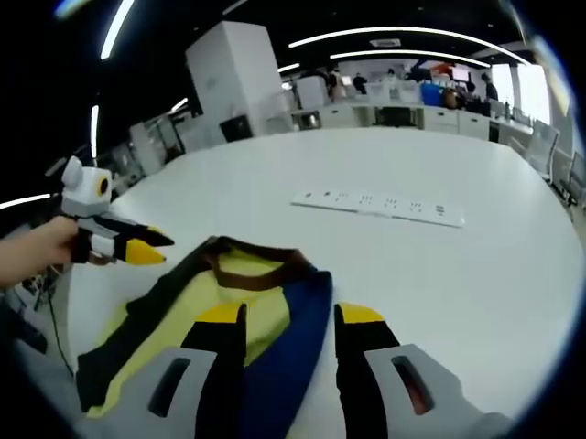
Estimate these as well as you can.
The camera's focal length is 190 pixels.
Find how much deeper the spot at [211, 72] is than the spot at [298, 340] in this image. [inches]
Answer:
81.0 inches
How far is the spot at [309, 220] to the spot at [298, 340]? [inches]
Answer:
7.3 inches
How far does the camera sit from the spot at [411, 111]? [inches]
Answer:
83.0 inches
